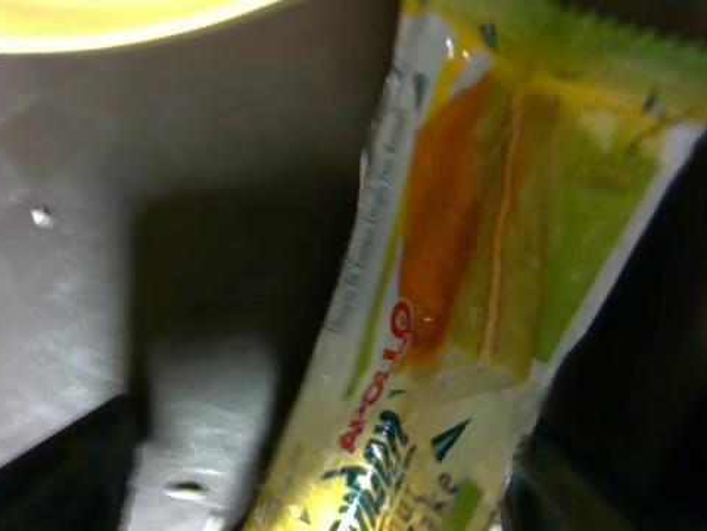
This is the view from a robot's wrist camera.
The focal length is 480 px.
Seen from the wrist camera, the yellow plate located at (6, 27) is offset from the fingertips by 4.8 cm to the left.
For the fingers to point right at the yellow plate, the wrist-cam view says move up.
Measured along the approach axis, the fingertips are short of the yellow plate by 1.2 cm.
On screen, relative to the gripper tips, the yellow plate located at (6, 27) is higher.
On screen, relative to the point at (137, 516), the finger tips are higher.
